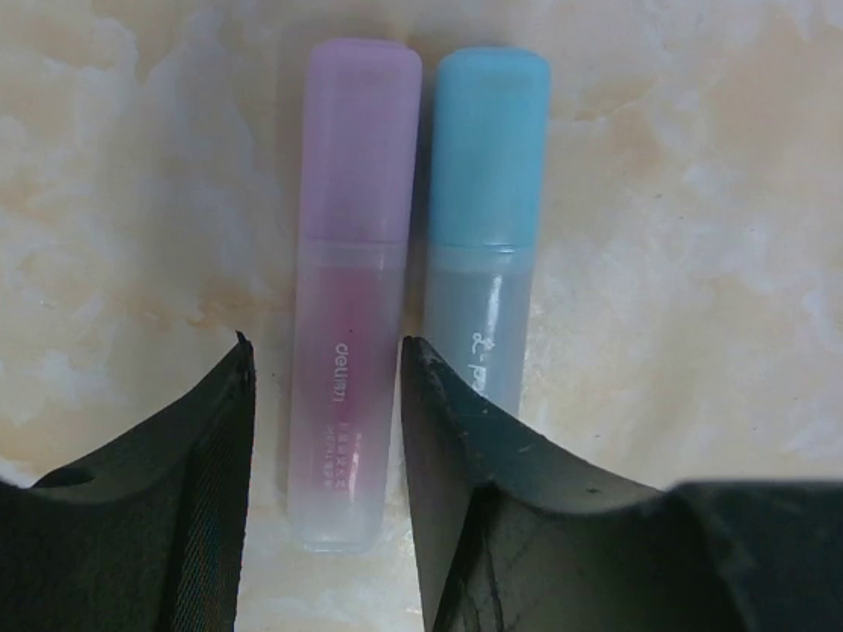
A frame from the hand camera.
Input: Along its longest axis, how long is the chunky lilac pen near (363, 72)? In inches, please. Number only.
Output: 4.6
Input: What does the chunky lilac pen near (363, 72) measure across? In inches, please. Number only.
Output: 0.9
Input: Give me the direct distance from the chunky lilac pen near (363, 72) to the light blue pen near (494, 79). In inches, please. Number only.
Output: 1.0
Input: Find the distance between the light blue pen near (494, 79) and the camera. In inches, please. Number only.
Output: 5.1
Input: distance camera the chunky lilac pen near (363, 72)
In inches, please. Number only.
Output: 5.1
